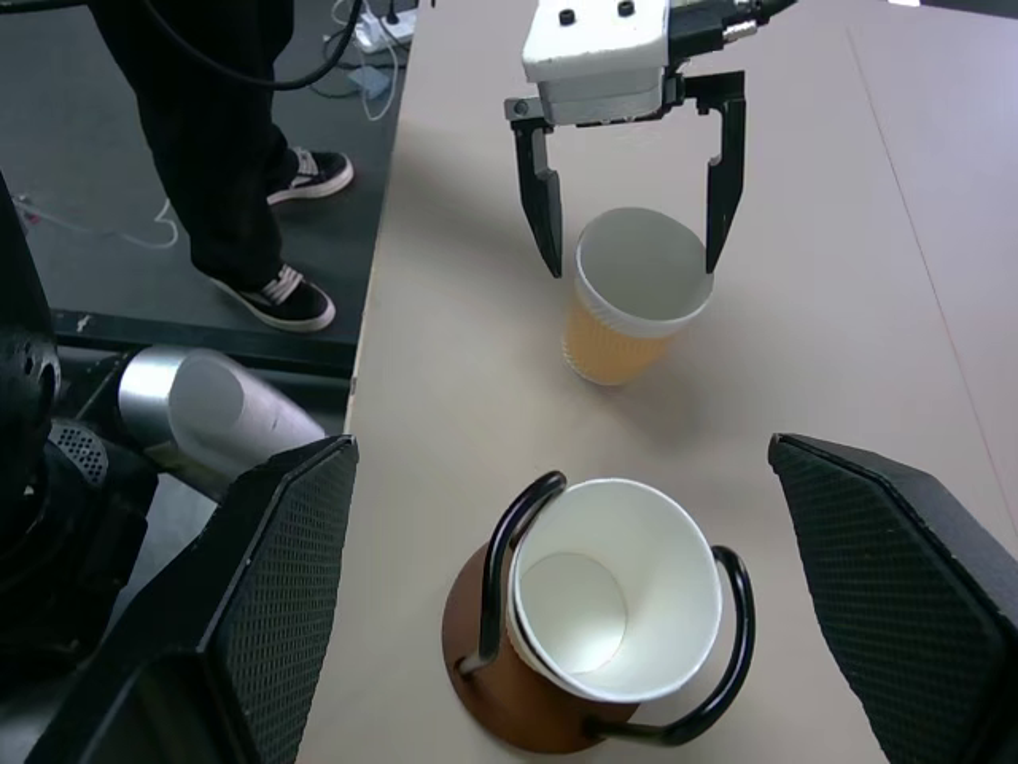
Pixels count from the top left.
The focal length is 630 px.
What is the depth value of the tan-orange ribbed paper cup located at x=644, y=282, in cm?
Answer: 34.8 centimetres or so.
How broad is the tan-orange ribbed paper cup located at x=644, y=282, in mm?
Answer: That'd be about 64 millimetres.
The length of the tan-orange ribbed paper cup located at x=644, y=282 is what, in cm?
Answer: 9.6 centimetres end to end.
